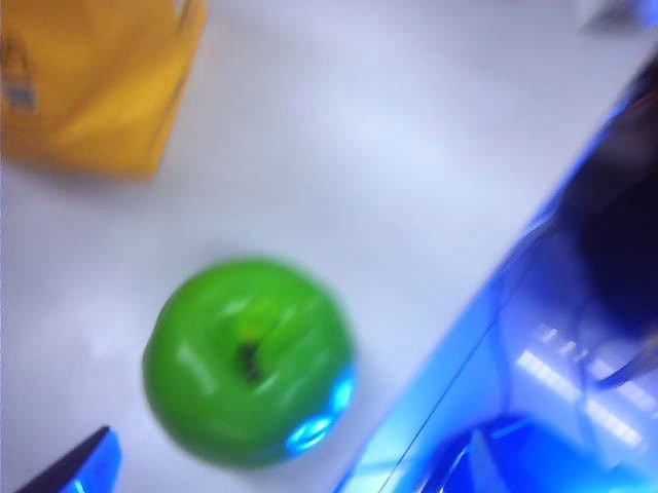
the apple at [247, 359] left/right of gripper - left
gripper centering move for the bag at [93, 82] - 10 cm to the left, then 4 cm up
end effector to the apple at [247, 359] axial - 5 cm
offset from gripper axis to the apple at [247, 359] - 2 cm to the left, then 3 cm down
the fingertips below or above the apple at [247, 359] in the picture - below
